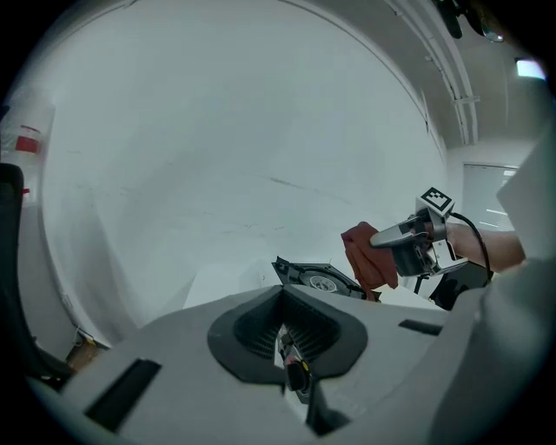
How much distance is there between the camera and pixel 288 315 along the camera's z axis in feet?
0.298

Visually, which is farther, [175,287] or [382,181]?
[382,181]

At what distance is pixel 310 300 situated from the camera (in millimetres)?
80

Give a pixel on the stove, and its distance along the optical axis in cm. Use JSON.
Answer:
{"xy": [313, 278], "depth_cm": 31.8}

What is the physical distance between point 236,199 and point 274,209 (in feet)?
0.357

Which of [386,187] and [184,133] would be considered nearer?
[184,133]

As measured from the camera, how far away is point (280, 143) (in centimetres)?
33.8

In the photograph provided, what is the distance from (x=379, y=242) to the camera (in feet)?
0.679

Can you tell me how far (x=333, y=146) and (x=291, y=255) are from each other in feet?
1.293

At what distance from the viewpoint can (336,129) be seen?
0.380 meters

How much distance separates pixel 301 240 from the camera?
418mm

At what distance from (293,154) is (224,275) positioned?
0.410m

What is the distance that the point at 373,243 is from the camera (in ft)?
0.699

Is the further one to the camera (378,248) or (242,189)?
(242,189)

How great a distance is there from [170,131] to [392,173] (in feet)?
2.940

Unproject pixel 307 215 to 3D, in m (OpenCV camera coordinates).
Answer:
(0.089, -0.022, 0.408)

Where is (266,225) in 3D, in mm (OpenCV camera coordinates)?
(-36, 10, 372)

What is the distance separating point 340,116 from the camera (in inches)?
14.70
